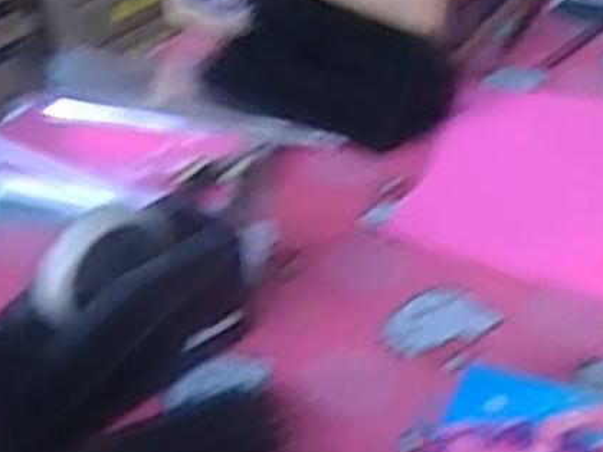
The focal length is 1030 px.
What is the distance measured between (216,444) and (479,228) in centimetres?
30.8

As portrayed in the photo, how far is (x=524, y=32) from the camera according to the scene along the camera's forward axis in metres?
1.195

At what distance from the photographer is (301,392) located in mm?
718

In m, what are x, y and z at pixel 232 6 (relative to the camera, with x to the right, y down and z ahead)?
(-0.077, -0.244, 1.140)

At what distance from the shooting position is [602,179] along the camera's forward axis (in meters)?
0.912

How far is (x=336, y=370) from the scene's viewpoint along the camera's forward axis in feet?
2.417

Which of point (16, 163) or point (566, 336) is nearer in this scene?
point (566, 336)

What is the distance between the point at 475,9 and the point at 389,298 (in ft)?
1.529

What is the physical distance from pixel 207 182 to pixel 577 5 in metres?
0.617

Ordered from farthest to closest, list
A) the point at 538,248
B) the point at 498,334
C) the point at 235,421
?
the point at 538,248, the point at 498,334, the point at 235,421

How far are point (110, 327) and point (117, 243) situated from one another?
0.172 feet

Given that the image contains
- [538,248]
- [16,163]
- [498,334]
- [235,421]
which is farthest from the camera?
[16,163]

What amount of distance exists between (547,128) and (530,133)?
2.0 cm

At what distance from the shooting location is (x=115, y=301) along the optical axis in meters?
0.662

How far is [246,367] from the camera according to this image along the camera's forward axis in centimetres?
73.0

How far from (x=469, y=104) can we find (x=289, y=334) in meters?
0.381

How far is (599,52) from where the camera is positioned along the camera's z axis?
1.162 meters

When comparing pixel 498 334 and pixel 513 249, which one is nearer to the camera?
pixel 498 334

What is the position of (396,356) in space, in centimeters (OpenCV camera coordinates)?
(6.9, 9.2, 75.1)

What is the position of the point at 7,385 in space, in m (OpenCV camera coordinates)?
(-0.172, 0.092, 0.639)

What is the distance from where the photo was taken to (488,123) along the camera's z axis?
3.283ft

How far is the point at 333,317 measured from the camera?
778mm

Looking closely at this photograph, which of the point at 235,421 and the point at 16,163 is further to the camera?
the point at 16,163
